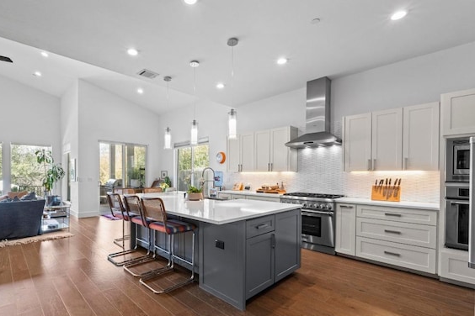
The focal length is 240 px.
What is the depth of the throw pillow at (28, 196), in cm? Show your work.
Edge pixels: (20, 199), (36, 198)
Physical size ≈ 32.8 cm
Apparent size = √((36 - 20)² + (199 - 198)²) = 16 px
Distance = focal length × physical size / apparent size = 240 × 32.8 / 16 = 492.0 cm
